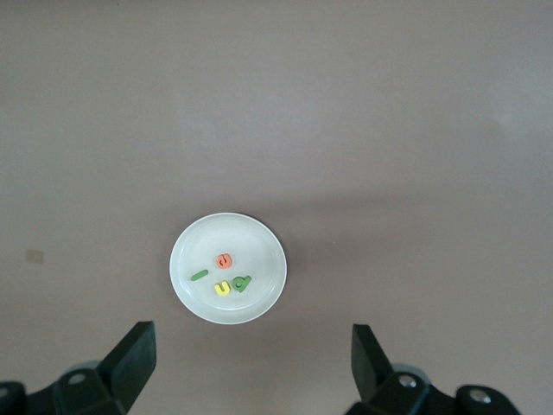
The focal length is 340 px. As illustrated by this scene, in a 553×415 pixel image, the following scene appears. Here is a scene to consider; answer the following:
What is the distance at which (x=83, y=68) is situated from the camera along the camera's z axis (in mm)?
537

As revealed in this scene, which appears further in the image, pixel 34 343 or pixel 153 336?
pixel 34 343

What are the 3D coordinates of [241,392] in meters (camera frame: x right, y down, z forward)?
(-0.070, 0.347, 0.630)

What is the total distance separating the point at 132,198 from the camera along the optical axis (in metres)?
0.571

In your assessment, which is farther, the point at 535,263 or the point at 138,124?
the point at 535,263

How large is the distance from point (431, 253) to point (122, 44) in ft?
2.072

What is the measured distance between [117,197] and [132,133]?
0.368 ft

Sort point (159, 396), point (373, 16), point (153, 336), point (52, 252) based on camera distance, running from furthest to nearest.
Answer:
point (159, 396), point (52, 252), point (373, 16), point (153, 336)

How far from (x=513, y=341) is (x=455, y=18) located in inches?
23.04

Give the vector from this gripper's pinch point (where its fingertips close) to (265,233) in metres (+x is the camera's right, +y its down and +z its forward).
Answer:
(-0.011, -0.019, 0.405)

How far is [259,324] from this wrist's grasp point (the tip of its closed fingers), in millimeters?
473

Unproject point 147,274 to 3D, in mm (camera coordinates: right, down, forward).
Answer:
(-233, 117, 592)

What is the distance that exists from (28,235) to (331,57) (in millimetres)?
600

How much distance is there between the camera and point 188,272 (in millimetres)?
589

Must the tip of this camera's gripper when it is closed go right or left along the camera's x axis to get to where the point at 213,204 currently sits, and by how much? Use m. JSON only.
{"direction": "left", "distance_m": 0.100}

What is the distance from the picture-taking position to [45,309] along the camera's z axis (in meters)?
0.598

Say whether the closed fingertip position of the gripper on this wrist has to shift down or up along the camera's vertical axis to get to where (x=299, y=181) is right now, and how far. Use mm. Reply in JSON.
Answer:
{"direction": "up", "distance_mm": 106}

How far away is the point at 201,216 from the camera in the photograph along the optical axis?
1.897 feet

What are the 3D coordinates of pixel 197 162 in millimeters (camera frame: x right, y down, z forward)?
(-137, -79, 564)

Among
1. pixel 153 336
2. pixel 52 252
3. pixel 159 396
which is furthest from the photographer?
pixel 159 396

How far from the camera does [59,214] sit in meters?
0.573

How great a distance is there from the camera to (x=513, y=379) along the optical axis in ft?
2.077

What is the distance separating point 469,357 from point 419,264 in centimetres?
21.2

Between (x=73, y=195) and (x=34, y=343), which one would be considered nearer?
(x=73, y=195)

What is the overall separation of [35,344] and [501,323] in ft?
2.828

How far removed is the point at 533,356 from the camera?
0.627 meters

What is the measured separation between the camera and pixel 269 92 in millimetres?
549
